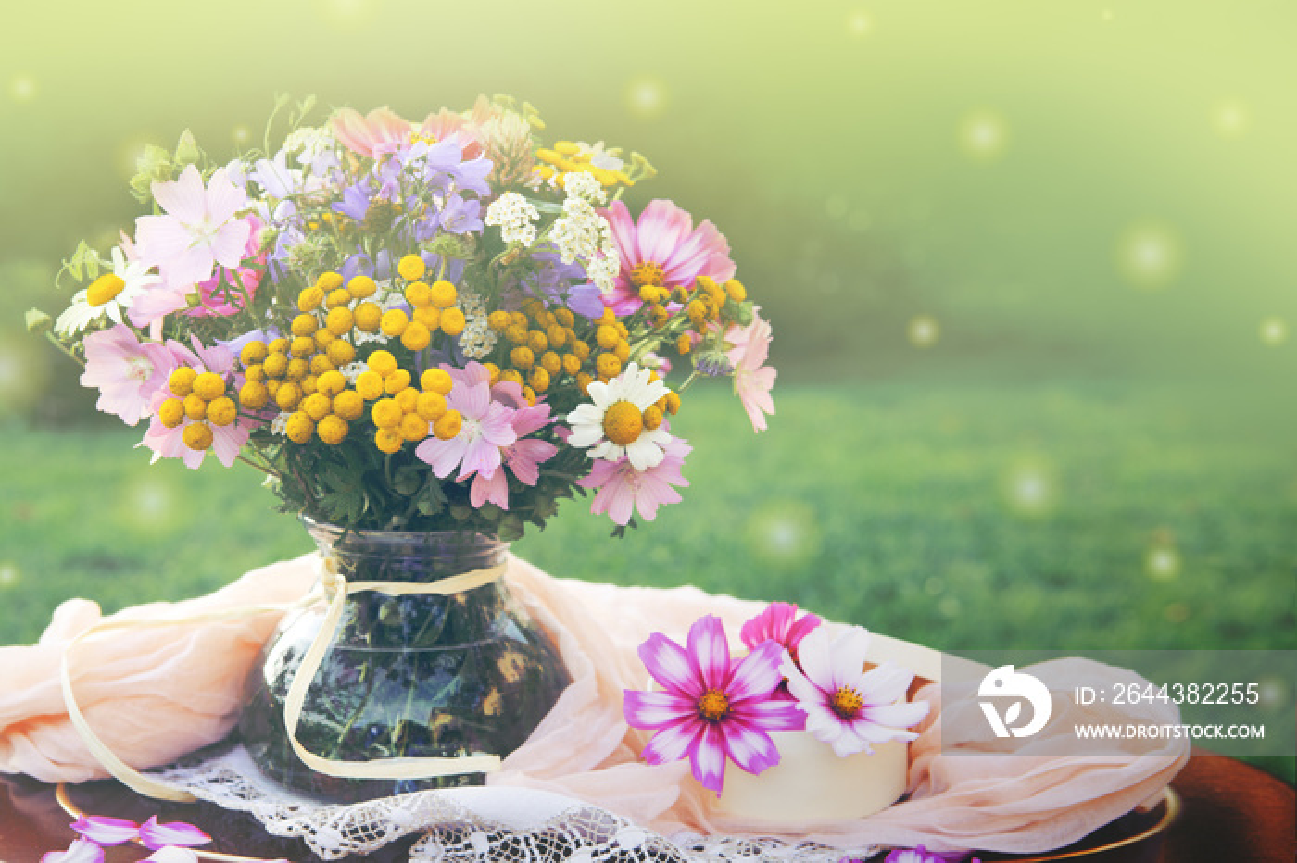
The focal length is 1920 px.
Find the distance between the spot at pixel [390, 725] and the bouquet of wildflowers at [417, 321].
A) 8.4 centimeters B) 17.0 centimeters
B) 17.0 centimeters
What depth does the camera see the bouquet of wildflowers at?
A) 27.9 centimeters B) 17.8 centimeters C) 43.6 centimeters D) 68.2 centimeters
D) 68.2 centimeters
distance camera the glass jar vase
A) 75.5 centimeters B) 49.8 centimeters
A) 75.5 centimeters
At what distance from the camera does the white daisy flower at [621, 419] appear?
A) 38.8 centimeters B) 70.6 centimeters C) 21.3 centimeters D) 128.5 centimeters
B) 70.6 centimeters
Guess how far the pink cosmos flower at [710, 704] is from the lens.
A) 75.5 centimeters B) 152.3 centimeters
A) 75.5 centimeters
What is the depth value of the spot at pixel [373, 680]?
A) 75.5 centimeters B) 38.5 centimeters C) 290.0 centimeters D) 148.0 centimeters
A) 75.5 centimeters
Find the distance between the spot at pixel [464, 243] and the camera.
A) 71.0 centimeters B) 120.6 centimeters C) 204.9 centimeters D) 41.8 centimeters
A) 71.0 centimeters
